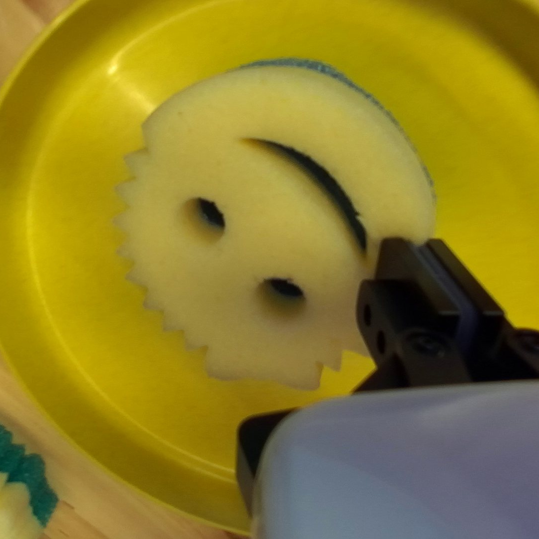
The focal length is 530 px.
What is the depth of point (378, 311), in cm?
13.4
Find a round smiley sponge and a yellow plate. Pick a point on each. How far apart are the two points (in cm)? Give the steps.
Round smiley sponge: at (279, 180), depth ≈ 14.9 cm
Yellow plate: at (515, 117), depth ≈ 17.1 cm
Offset in the image plane ≈ 8.3 cm
Depth offset = 17.1 − 14.9 = 2.2 cm
Distance = √(offset in the image plane² + depth offset²) = √(8.3² + 2.2²) = 8.6 cm
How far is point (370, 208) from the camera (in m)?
0.145
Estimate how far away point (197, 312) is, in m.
0.184
